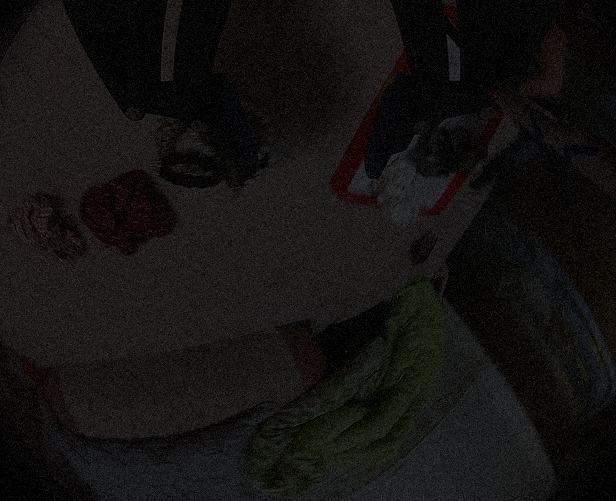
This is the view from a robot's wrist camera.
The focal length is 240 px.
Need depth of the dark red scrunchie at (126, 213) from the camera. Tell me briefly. I'd estimate 150 millimeters.
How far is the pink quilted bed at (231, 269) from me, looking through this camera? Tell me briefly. I'd say 304 millimeters.
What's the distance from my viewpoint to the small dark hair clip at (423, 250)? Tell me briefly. Depth: 505 millimeters.
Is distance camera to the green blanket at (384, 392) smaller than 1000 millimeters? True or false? True.
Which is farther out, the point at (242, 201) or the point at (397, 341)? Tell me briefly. Farther: the point at (397, 341)
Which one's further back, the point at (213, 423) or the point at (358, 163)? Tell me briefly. That would be the point at (213, 423).
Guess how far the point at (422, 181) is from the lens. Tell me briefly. About 350 millimeters from the camera.
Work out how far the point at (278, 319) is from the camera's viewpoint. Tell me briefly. Around 487 millimeters.
